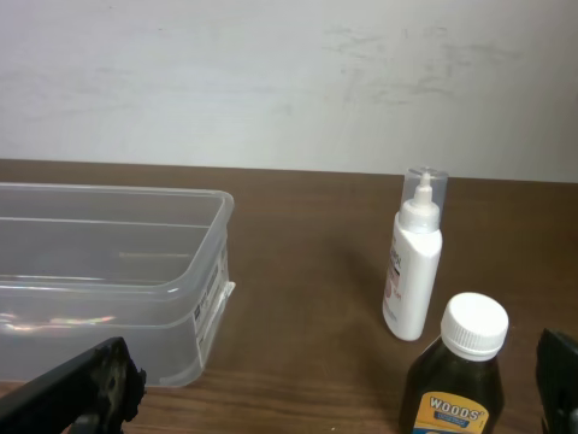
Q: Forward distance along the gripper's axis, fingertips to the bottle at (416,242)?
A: Approximately 6.9 in
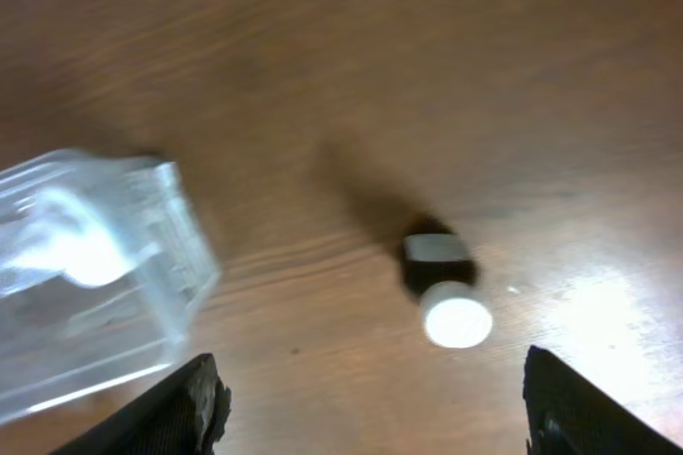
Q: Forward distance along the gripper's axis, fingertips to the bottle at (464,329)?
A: Approximately 3.8 in
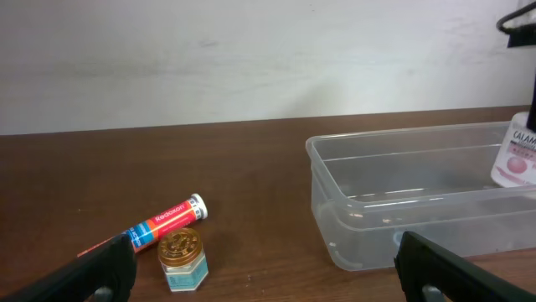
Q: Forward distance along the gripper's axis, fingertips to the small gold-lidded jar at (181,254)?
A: Approximately 4.5 in
